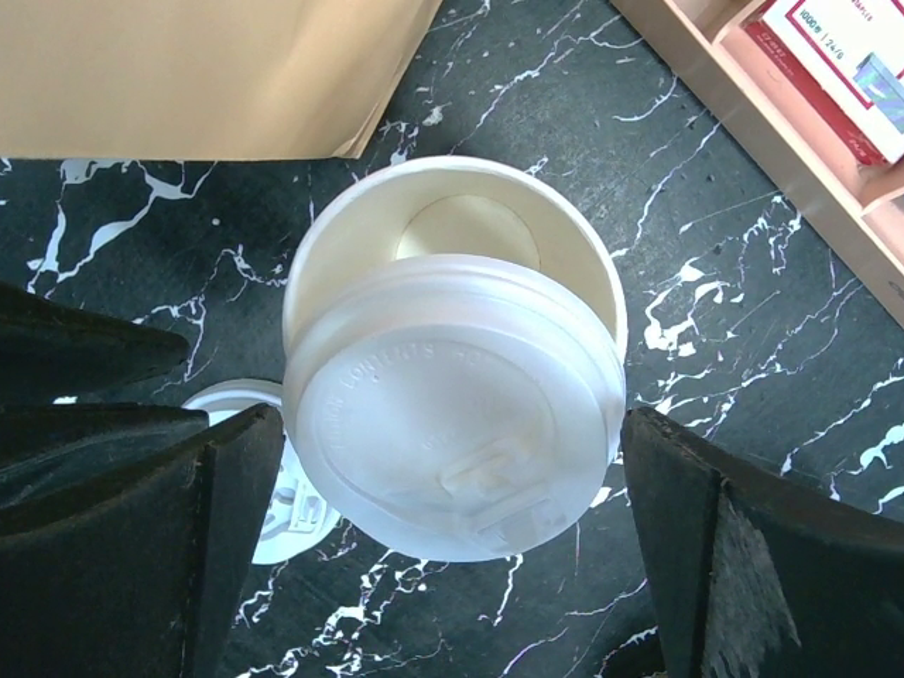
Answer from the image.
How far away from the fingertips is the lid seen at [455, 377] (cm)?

1.3

